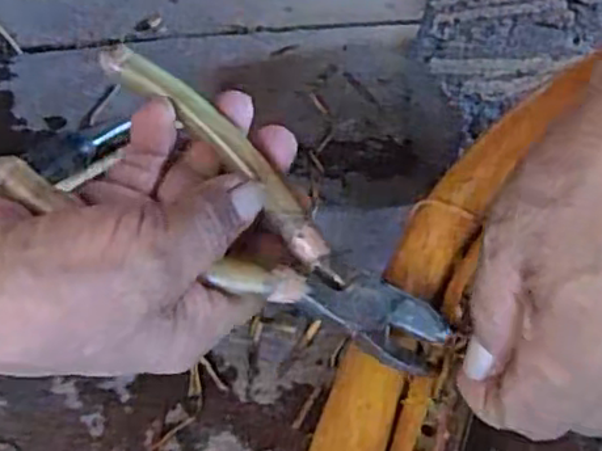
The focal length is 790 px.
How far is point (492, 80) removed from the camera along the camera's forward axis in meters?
0.352

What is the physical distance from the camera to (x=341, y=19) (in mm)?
436

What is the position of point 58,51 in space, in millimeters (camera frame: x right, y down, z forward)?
(-124, -89, 401)

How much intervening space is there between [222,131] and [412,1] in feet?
0.671

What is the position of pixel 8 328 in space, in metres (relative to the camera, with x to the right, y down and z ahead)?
(-0.083, 0.029, 0.223)

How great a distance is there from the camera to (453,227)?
315mm

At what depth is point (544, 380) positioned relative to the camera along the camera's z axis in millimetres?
226

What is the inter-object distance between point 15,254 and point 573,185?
155mm

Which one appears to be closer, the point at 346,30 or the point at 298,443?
the point at 298,443

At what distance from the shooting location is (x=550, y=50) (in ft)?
1.199

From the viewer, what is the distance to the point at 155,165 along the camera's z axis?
29.6 cm

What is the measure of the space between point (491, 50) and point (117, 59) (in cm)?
17.1

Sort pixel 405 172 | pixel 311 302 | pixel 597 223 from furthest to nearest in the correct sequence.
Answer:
pixel 405 172 > pixel 311 302 > pixel 597 223

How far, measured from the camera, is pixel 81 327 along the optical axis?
229 mm

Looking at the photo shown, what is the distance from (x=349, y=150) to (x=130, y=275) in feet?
0.568

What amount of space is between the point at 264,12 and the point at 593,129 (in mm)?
265

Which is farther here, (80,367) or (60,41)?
(60,41)

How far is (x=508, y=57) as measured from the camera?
14.28 inches

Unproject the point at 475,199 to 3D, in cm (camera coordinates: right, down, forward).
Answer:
(6.8, -1.0, 31.6)

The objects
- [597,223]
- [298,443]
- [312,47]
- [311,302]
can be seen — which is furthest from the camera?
[312,47]

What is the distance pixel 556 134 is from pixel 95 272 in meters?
0.135

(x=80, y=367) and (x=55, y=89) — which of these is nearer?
(x=80, y=367)

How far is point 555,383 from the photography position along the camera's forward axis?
22.5cm
